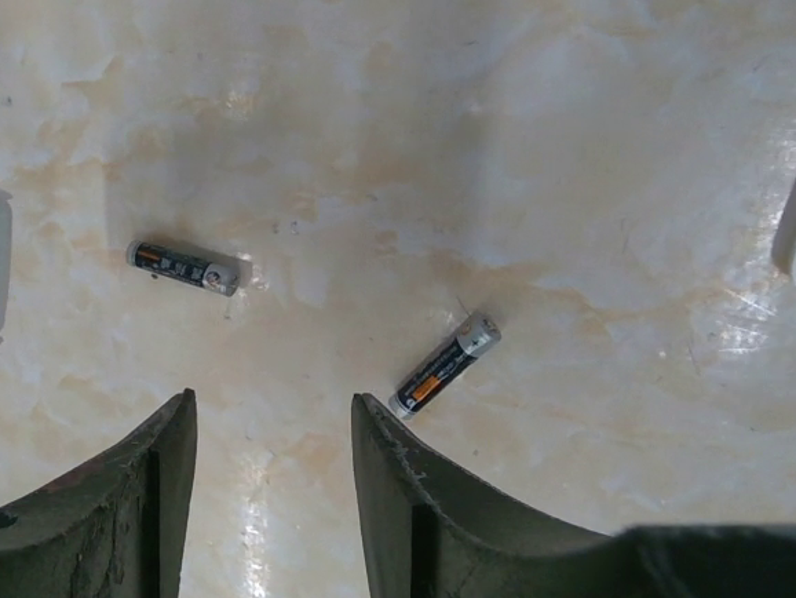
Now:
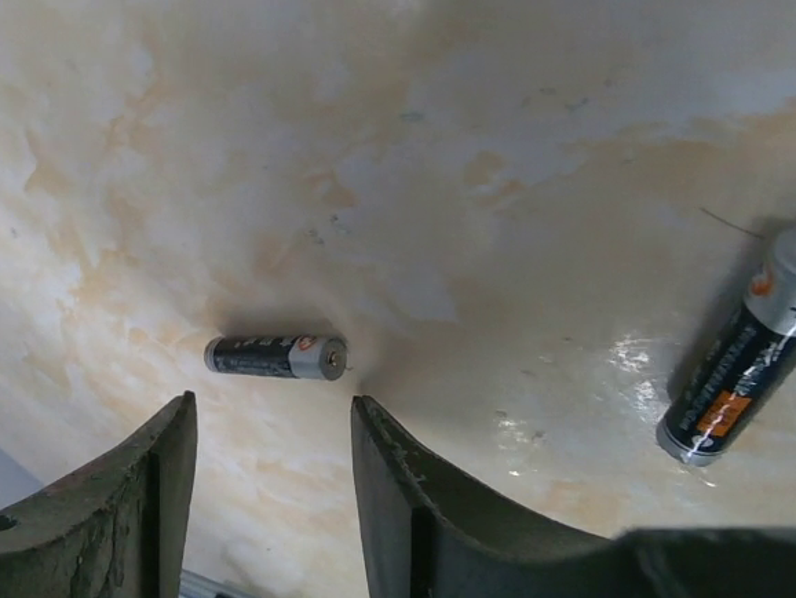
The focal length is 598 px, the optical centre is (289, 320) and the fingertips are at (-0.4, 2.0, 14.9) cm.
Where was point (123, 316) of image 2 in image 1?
[53, 210]
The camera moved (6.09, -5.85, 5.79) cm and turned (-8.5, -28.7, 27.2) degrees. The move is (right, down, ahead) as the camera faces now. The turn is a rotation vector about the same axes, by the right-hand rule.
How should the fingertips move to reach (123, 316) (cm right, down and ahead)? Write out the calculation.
Match in image 1: (53, 210)
Lens distortion: small
With the camera's turn undone = (53, 210) rotated by (8.5, 28.7, -27.2) degrees = (309, 176)
Parallax in x = 309 - 123 = 186 px
Pixels from centre = 309 - 289 = 20 px
Depth = (focal length * move right - pixels from centre * move ahead) / parallax = (598 * 6.09 - 20 * 5.79) / 186 = (3641.82 - 115.8) / 186 = 3526.02 / 186 = 19.0 cm
Right of the camera = (x - centre x) * depth / focal length = (123 - 289) * 19.0 / 598 = -5.3 cm
Down from the camera = (y - centre y) * depth / focal length = (316 - 320) * 19.0 / 598 = -0.1 cm
From the fingertips = (right, down, depth) - fingertips = (-5.3, -0.1, 19.0) - (-0.4, 2.0, 14.9) = (-4.9, -2.1, 4.1) cm
Between the fingers? no
